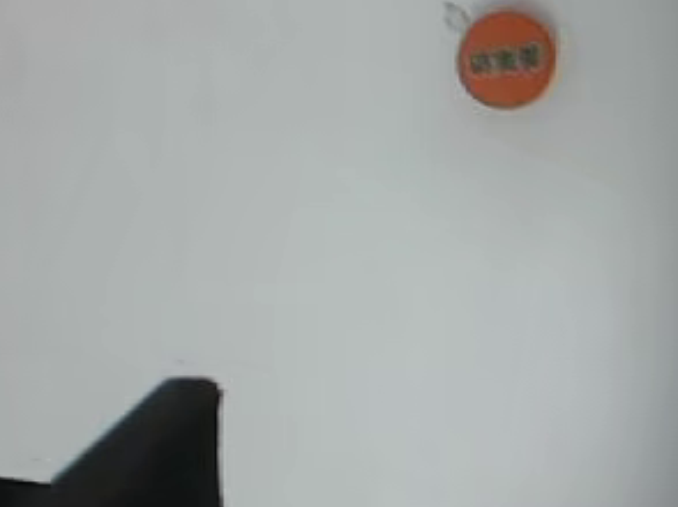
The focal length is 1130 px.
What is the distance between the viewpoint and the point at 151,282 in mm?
372

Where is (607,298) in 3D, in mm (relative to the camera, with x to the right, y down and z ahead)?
(82, 14, 341)

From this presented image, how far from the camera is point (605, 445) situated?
1.142ft

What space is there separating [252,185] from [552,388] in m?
0.113

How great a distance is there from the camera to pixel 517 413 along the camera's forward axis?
1.157 ft

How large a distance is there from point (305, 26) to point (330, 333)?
0.096 m

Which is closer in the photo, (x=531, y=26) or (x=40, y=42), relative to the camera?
(x=531, y=26)

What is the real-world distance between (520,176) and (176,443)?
0.817ft

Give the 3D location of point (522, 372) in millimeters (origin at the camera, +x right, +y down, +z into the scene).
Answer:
(57, 37, 351)

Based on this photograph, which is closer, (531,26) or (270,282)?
(531,26)

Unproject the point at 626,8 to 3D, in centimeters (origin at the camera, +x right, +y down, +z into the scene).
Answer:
(8.5, -7.3, 32.8)

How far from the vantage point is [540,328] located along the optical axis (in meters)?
0.347

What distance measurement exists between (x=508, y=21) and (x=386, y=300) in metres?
0.095

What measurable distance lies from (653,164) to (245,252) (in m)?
0.130

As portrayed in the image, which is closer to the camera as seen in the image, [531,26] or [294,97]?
[531,26]

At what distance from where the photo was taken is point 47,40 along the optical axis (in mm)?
369

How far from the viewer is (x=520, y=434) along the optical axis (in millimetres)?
354

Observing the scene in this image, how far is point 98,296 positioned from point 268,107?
0.083 metres

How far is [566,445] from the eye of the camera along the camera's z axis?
0.351 m

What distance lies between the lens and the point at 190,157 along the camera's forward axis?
36.4cm

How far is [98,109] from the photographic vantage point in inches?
14.50
